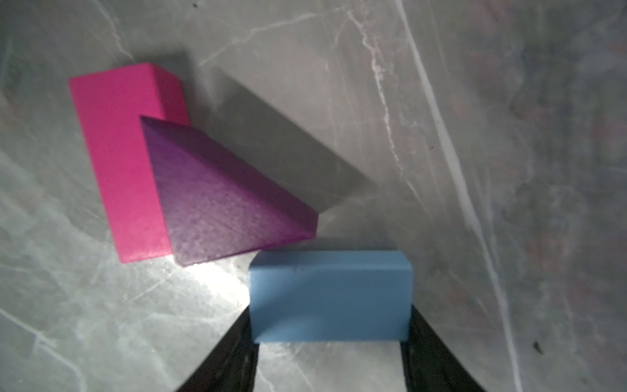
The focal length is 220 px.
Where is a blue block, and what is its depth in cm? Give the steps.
Location: (325, 296)
Opposite edges: (250, 297), (411, 295)
Apparent size = sqrt((411 - 250)**2 + (297 - 295)**2) = 161 px
True size ~ 5.8 cm
Distance from the camera = focal length * true size / apparent size = 220 * 5.8 / 161 = 7.9 cm
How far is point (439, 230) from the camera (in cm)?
9.6
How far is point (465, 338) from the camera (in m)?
0.102
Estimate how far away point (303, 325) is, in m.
0.079
